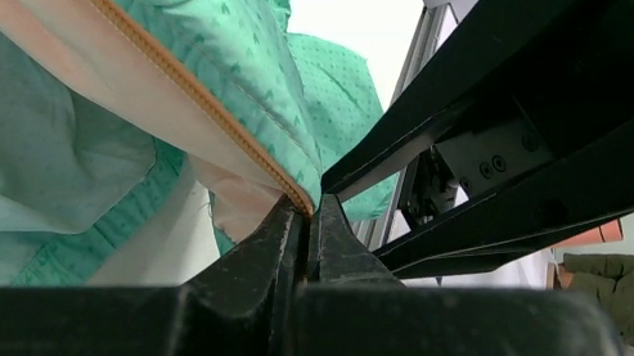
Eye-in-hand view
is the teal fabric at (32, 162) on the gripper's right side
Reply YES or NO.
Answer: NO.
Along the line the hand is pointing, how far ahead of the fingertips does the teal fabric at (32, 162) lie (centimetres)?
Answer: About 2.2 cm.
